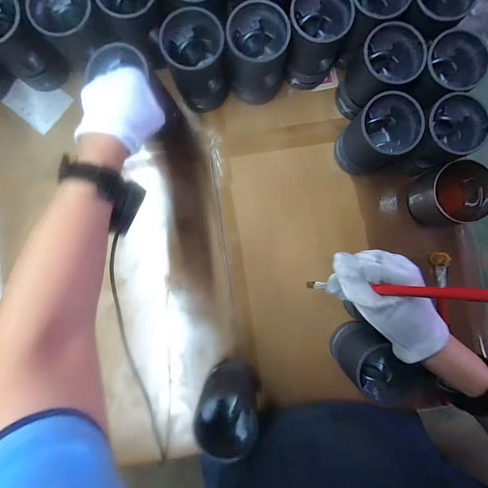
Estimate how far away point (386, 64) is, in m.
0.376
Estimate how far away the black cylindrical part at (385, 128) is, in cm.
41.9
